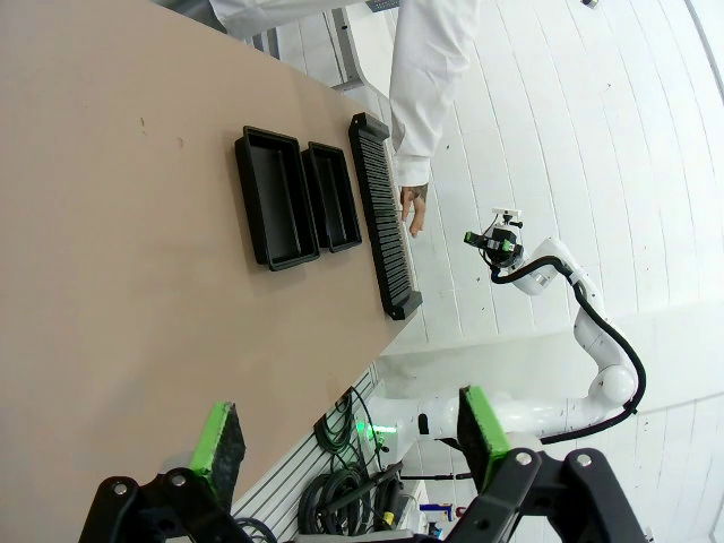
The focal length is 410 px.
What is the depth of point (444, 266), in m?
2.078
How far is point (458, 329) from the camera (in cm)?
210.7
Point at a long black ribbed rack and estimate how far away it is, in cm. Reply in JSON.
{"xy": [368, 132], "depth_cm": 90.7}
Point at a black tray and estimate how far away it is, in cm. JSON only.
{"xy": [267, 155], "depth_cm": 56.8}
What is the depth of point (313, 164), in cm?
64.6
